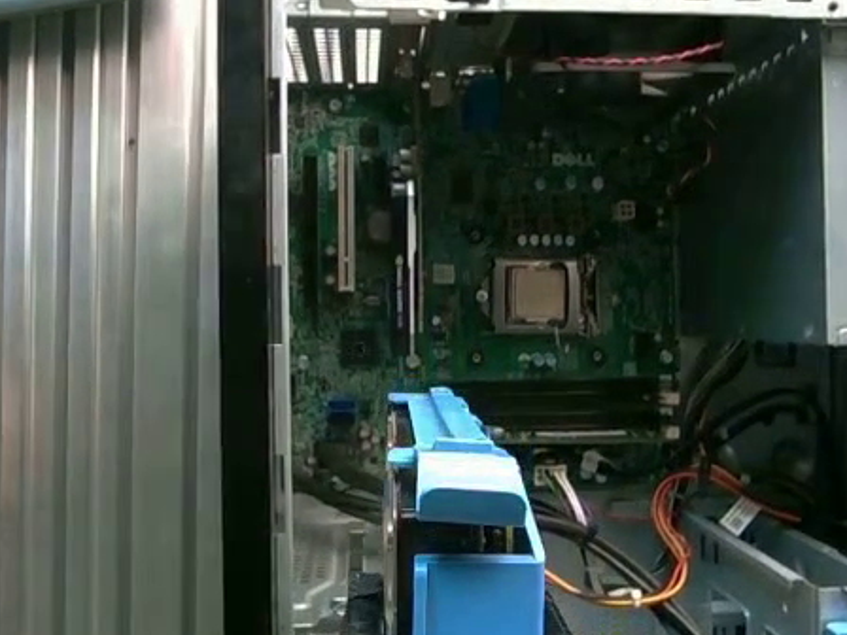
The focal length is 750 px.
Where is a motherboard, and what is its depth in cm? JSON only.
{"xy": [481, 227], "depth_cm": 45.4}
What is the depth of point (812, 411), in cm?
47.4
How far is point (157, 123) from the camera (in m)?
0.466
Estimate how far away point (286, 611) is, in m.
0.299
